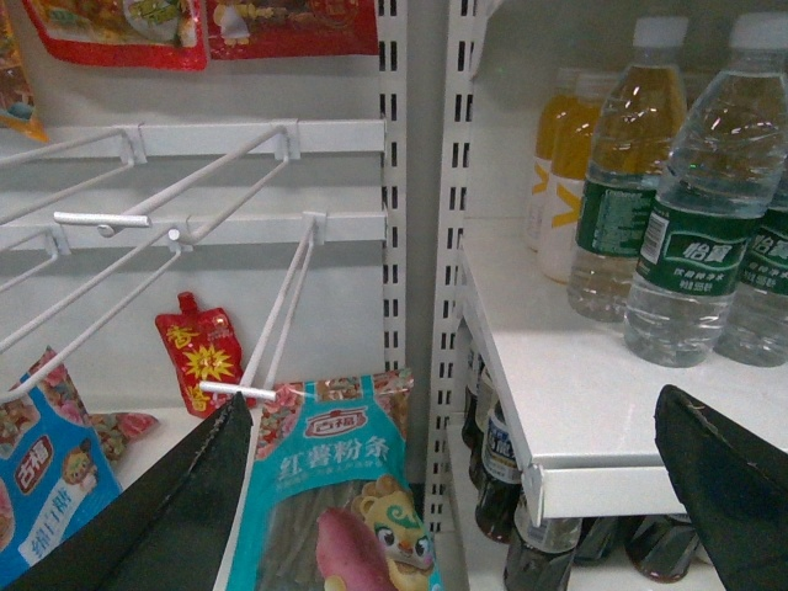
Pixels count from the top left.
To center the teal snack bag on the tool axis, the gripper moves 77mm left and 341mm down.
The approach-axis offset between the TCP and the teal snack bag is 257mm.
